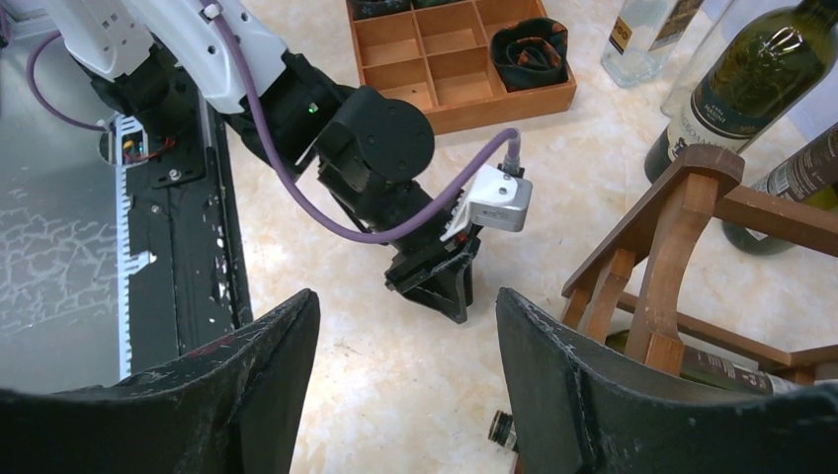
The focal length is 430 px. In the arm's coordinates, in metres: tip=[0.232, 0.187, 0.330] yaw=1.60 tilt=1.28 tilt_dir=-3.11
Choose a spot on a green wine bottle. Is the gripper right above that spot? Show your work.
Green wine bottle: pixel (801, 182)
Where the gripper would land: (421, 383)
Error right in the image ≈ 0.340 m
Error up in the image ≈ 0.155 m
Image right, in the arm's axes = (cos(yaw), sin(yaw)) = (cos(1.60), sin(1.60)) = (-0.029, 1.000)
Image up, in the arm's axes = (-sin(yaw), cos(yaw)) = (-1.000, -0.029)
Move = error right × image right + error up × image up = 0.340 × (-0.029, 1.000) + 0.155 × (-1.000, -0.029) = (-0.165, 0.336) m
Target = tip + move = (0.232, 0.187) + (-0.165, 0.336) = (0.067, 0.523) m
Distance to move = √((-0.165)² + 0.336²) = 0.374 m
Lined up (within 0.02 m)? 0.374 ≥ 0.02, so no
